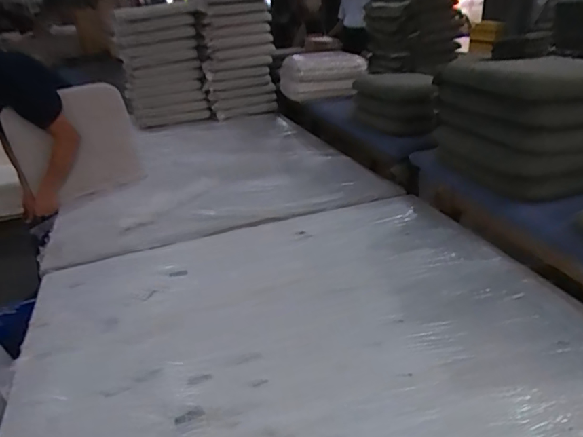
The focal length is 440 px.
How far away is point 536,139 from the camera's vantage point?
3.831ft

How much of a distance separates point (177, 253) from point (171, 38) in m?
1.57

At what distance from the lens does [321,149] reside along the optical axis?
6.933 ft

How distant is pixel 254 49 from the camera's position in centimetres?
250.3

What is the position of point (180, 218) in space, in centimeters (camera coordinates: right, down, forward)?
(-36.8, 0.1, 148.9)

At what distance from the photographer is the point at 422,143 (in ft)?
4.92

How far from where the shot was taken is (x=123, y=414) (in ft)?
2.62

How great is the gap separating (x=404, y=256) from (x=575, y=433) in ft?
1.84

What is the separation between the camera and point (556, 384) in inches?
31.01

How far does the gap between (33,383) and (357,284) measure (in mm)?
727

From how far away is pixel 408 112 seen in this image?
1.48 metres

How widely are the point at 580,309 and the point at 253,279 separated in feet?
2.50

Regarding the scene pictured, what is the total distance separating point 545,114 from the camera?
44.24 inches

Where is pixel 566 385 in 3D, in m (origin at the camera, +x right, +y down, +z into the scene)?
(0.497, 0.301, 0.784)

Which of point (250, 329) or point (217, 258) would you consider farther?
point (217, 258)

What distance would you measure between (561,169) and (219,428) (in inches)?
40.97

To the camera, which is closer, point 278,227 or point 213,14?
point 278,227

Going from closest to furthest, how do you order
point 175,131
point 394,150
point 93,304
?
point 93,304, point 394,150, point 175,131

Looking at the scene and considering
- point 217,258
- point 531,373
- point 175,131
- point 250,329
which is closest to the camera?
point 531,373

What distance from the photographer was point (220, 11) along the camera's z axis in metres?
2.21

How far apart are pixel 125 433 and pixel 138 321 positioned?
0.31m

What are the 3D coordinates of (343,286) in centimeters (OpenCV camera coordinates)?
(13.1, 16.8, 109.7)

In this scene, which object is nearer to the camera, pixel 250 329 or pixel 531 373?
pixel 531 373
